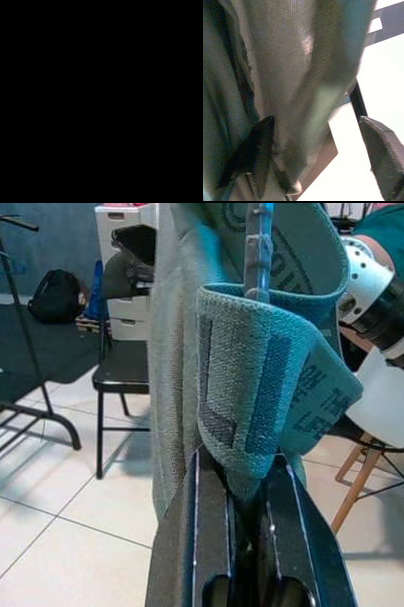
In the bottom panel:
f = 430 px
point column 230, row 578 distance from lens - 66 mm
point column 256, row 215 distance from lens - 77 mm
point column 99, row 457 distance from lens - 1381 mm
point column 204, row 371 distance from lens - 74 mm
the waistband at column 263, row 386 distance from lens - 69 mm
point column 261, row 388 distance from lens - 69 mm
